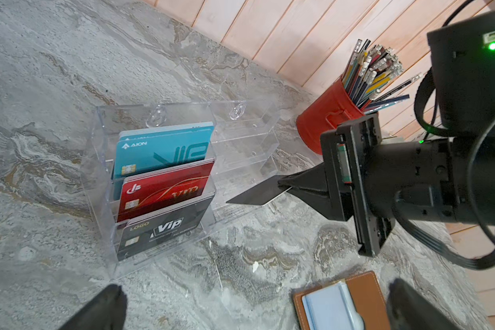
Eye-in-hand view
Input: Which is safer from a crop that removes the top part of the photo, the teal card at 165,149 or the black Vip card at 165,229?
Output: the black Vip card
Input: When the red Vip card at 170,187 is dragged toward the photo's centre, which side of it leads, right or left?
Output: right
Input: With x growing to the right, is centre_x minus the teal card at 165,149's x less than zero?
Output: no
